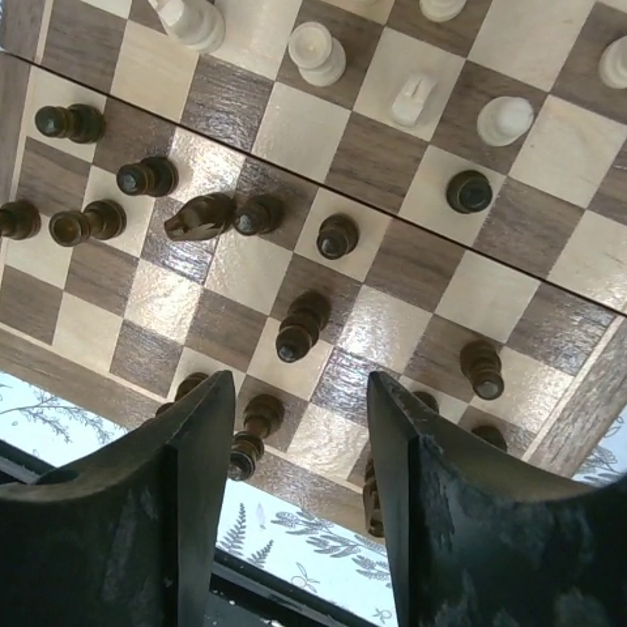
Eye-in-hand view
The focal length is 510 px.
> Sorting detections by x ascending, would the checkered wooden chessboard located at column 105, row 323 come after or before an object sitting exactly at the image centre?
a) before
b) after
a)
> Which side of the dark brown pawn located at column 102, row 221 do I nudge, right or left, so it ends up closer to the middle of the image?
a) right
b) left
b)
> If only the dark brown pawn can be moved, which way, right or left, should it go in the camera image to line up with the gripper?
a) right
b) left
a)
